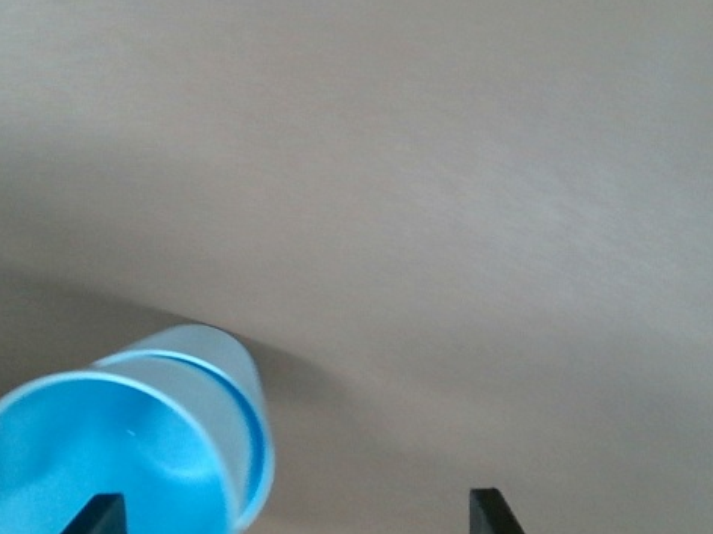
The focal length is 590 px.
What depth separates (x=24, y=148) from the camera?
25.2 cm

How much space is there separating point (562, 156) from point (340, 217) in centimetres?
10.6

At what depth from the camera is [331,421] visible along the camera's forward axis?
0.919 ft

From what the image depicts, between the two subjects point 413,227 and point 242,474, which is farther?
point 413,227

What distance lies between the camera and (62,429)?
0.210 meters

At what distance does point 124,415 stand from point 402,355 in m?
0.128

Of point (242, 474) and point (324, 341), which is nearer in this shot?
point (242, 474)

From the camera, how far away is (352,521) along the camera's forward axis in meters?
0.287

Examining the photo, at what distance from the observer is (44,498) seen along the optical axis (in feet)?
0.630

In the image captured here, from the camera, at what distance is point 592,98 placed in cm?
27.1

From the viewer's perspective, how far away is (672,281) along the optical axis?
28.6cm

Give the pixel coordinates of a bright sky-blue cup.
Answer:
(101,487)

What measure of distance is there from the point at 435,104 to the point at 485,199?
0.049 m

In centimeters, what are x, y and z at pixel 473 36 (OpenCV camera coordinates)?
(5.2, -10.2, 26.2)

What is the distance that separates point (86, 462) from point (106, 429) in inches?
0.72

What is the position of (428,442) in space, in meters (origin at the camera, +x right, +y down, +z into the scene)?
(0.035, 0.087, 0.286)

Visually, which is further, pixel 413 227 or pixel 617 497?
pixel 617 497

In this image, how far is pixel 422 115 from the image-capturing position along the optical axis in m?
0.265
